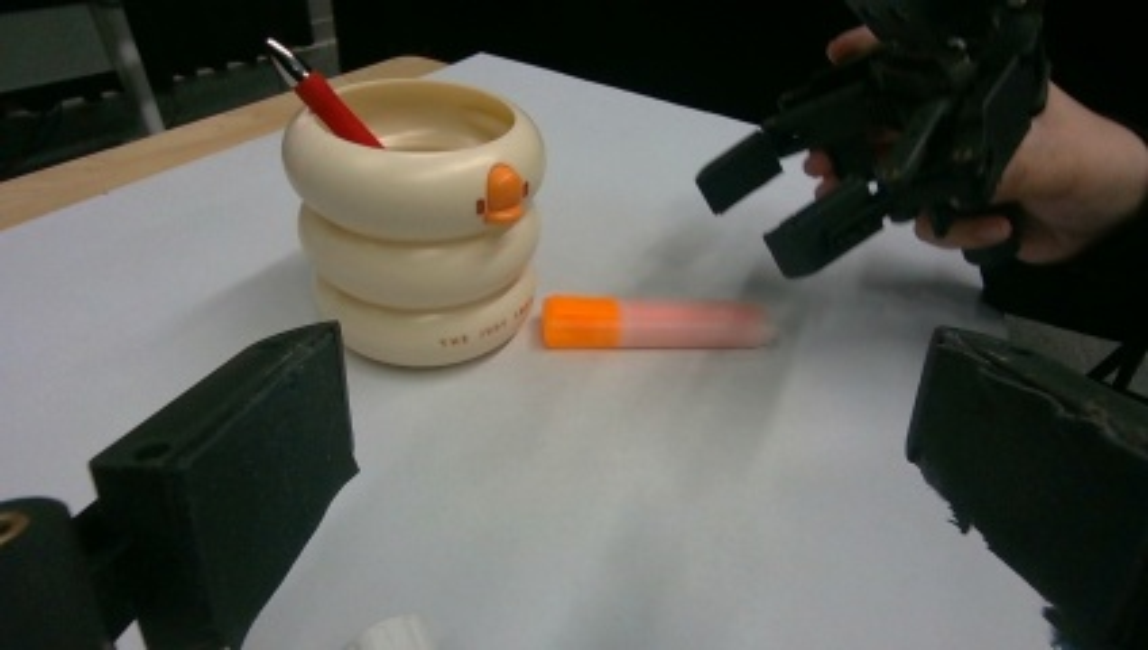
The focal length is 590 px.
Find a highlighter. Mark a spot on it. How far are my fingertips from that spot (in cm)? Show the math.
Where the fingertips would meet: pixel (623, 364), depth ≈ 11.4 cm
Highlighter: pixel (656, 323), depth ≈ 28.5 cm
Ahead = object depth - fingertip depth = 28.5 - 11.4 = 17.1 cm
Right of the fingertips ≈ 3.0 cm
Down from the fingertips ≈ -0.9 cm
Total distance = sqrt(ahead^2 + right^2 + down^2) = sqrt(17.1^2 + 3.0^2 + (-0.9)^2) = 17.4 cm
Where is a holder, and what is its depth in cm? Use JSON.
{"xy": [412, 223], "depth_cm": 21.0}
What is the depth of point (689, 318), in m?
0.289
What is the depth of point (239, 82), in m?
2.106
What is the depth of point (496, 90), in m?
0.550
